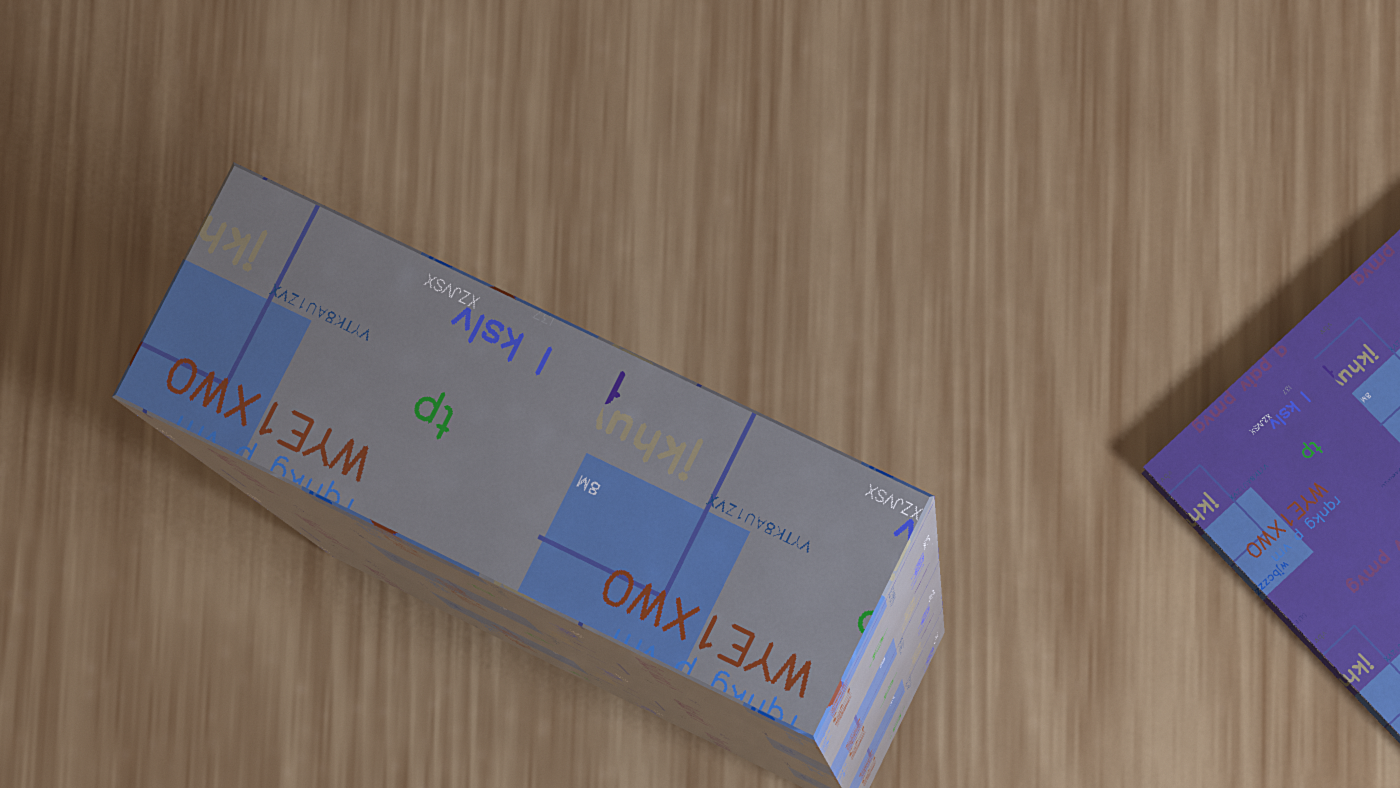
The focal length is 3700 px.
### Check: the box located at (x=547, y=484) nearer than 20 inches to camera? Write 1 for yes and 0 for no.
0

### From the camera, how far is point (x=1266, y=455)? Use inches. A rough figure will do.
44 inches.

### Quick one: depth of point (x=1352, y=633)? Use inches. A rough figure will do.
44 inches.

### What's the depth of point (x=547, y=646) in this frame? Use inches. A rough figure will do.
40 inches.

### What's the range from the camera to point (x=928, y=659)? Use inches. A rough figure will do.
44 inches.

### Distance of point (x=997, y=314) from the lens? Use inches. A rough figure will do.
45 inches.

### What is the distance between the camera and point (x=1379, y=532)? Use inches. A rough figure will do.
44 inches.

